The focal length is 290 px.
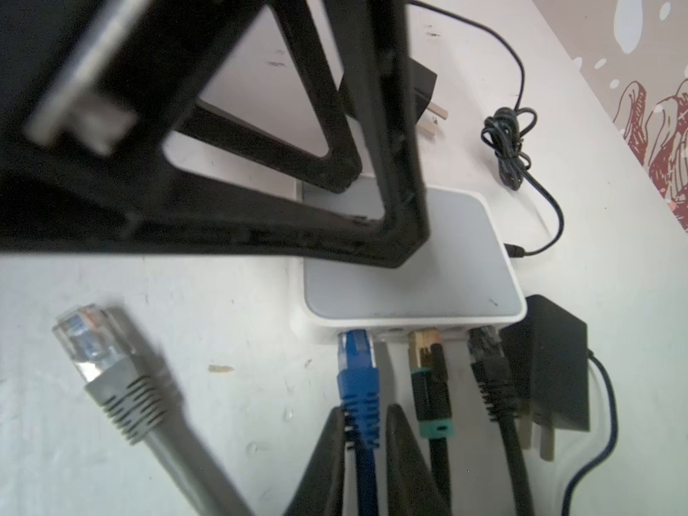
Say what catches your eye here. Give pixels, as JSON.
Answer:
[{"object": "switch", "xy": [406, 276]}]

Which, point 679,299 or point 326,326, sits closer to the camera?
point 326,326

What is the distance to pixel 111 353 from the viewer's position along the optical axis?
0.100 m

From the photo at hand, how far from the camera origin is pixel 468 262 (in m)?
0.132

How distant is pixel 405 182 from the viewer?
63mm

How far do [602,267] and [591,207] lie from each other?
0.055 meters

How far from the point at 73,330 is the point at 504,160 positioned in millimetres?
211

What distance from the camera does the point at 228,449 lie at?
103 mm

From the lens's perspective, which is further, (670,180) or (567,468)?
(670,180)

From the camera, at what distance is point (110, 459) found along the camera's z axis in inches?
3.72

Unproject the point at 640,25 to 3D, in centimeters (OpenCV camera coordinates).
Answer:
(33.4, -24.5, 29.4)

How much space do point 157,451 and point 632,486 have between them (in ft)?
0.735

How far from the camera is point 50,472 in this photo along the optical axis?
0.091 metres

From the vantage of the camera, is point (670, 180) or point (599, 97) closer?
point (670, 180)

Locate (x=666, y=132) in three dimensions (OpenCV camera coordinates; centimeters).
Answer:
(35.9, -13.0, 28.9)

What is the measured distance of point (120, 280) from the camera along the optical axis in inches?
4.39

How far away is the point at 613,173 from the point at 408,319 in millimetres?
293

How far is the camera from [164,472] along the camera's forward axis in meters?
0.097
